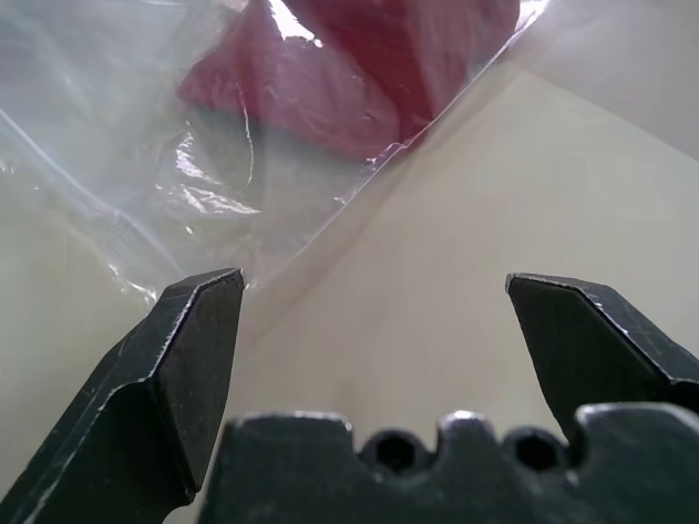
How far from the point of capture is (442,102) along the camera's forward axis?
0.23m

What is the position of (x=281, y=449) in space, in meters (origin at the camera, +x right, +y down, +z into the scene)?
(-0.009, 0.024, 0.055)

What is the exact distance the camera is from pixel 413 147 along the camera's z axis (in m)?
0.22

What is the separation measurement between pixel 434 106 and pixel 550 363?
0.17m

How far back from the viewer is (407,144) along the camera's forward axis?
21.8 centimetres

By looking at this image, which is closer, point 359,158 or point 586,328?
point 586,328

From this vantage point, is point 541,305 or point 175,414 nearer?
point 175,414

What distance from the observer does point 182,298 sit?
74 mm

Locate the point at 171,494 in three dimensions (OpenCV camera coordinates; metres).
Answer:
(-0.027, 0.035, 0.065)

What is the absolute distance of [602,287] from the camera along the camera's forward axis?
77 mm

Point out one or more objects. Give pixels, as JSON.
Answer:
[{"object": "cap", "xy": [351, 63]}]

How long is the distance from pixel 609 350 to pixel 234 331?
72mm

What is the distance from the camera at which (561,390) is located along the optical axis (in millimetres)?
82

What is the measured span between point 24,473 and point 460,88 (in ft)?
0.78

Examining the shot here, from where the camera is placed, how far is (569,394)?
78mm

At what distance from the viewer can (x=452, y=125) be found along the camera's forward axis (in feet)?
0.74

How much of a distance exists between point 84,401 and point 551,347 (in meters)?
0.08
